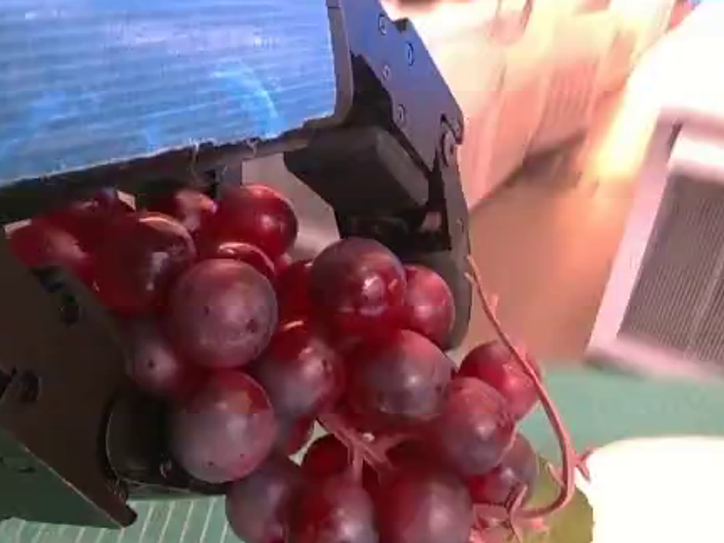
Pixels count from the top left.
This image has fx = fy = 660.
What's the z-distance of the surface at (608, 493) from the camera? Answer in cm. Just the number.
31.6

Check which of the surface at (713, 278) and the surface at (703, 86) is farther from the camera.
surface at (713, 278)

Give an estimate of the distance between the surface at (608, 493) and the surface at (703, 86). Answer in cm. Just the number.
97.8

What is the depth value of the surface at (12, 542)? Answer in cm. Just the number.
30.0

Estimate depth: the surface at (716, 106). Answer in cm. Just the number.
108.6

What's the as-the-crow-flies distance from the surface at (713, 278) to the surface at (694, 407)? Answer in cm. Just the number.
117.5

